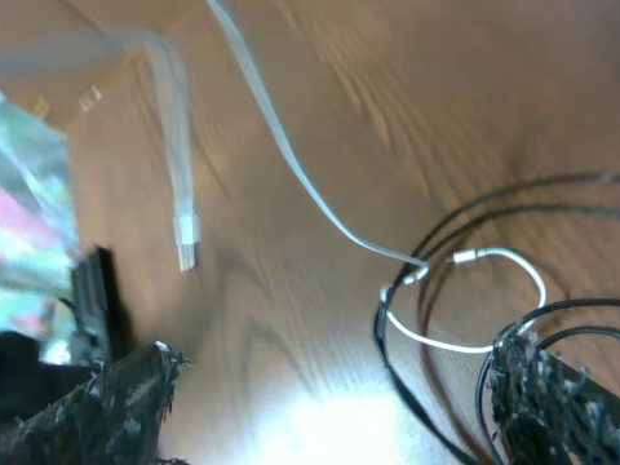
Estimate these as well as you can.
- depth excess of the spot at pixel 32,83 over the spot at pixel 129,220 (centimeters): 14.5
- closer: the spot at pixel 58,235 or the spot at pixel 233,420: spot at pixel 233,420
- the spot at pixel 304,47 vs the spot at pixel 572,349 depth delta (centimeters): 24.3
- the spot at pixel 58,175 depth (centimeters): 89.9
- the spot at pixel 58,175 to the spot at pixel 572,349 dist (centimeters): 96.5
